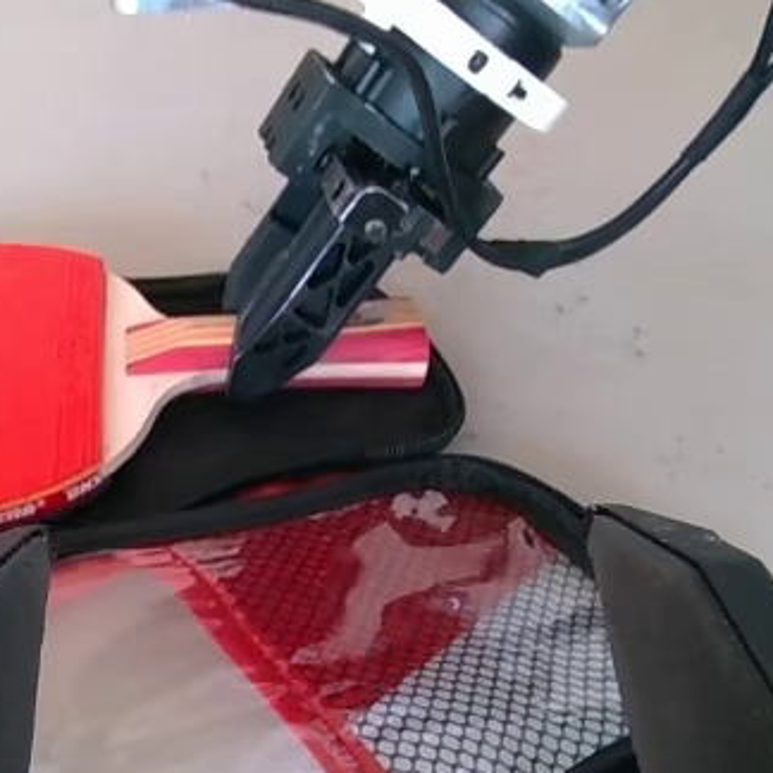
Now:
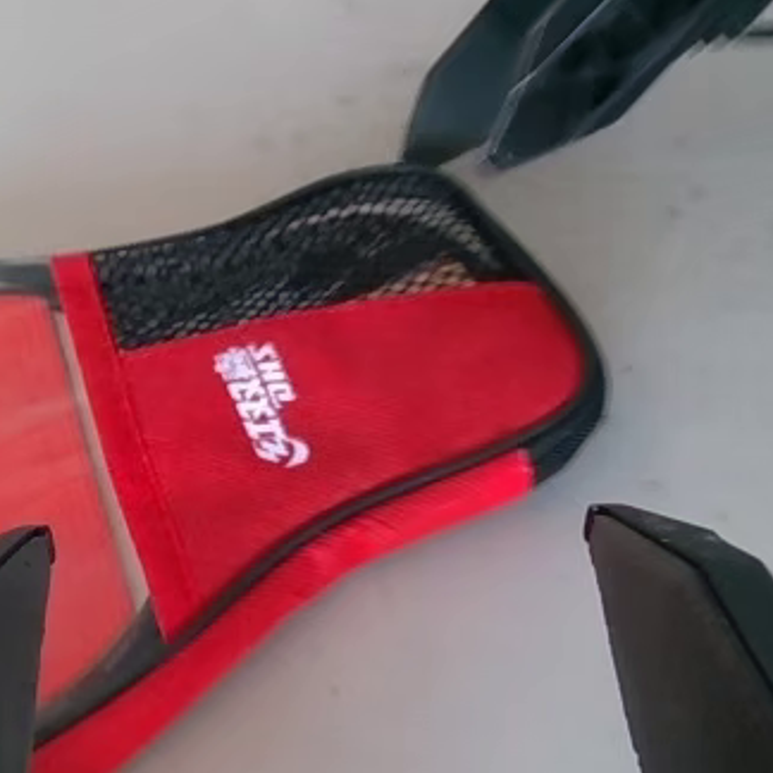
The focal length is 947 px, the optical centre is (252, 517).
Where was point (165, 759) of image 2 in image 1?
[90, 635]
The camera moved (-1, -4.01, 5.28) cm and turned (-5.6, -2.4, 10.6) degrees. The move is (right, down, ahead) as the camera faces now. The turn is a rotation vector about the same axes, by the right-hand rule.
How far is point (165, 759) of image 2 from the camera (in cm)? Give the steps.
In image 1: (90, 635)
Lens distortion: small
Without the rotation = (90, 635) rotated by (5.6, 2.4, -10.6) degrees = (147, 566)
Shift in y = 566 - 759 = -193 px
Pixels from centre = 566 - 517 = 49 px
Depth = (focal length * move down - pixels from centre * move ahead) / shift = (947 * (-4.01) - 49 * 5.28) / (-193) = (-3797.47 - 258.72) / (-193) = -4056.19 / (-193) = 21.0 cm
